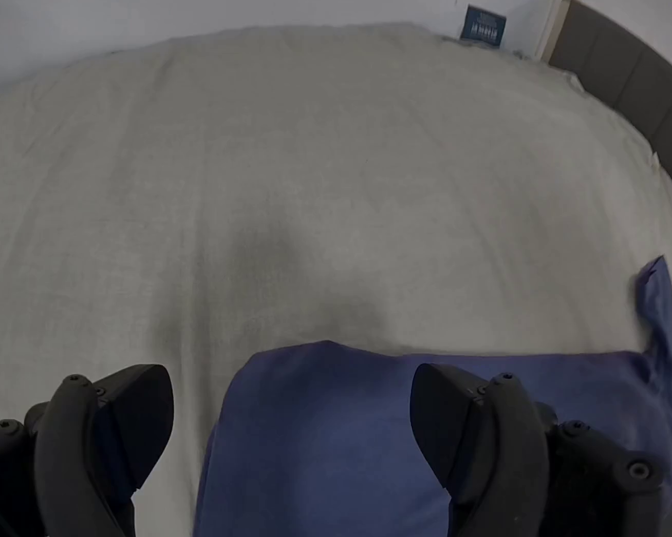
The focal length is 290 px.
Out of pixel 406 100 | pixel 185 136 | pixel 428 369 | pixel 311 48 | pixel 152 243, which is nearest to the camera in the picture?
pixel 428 369

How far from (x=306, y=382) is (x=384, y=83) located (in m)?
0.393

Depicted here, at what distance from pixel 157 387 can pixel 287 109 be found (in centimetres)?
30.7

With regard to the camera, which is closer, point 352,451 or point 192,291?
point 352,451

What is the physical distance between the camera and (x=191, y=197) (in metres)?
0.213

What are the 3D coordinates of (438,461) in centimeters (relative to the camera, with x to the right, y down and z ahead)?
(3.5, 6.4, 8.0)

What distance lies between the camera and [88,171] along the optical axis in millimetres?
212

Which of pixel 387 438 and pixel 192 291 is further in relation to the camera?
pixel 192 291

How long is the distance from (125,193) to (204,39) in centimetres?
47.8

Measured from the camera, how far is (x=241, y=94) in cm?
30.4

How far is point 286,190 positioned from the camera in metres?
0.231

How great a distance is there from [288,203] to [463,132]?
247mm

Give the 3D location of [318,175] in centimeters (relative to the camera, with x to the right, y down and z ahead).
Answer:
(-1.4, -8.1, 24.4)

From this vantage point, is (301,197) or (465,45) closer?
(301,197)

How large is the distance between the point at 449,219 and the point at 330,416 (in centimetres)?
18.2

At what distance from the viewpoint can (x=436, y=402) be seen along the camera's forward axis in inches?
3.63

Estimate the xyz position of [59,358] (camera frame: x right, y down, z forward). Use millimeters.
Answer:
(-185, 71, 133)

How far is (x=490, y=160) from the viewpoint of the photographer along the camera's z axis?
29.5 cm

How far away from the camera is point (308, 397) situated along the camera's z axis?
0.506ft

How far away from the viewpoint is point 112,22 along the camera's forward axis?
1.293 feet

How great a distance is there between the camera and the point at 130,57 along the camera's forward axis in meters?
0.380

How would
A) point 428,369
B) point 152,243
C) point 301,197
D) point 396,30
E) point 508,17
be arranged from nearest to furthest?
1. point 428,369
2. point 152,243
3. point 301,197
4. point 396,30
5. point 508,17

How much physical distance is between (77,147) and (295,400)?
359 mm
